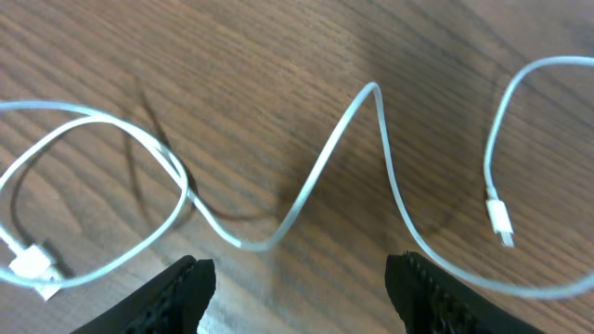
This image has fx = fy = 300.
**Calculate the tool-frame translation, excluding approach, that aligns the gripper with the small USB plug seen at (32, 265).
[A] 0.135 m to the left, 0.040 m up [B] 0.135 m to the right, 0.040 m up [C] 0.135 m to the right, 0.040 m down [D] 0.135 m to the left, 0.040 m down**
D

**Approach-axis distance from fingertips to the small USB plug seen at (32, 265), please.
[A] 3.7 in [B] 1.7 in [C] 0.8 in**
B

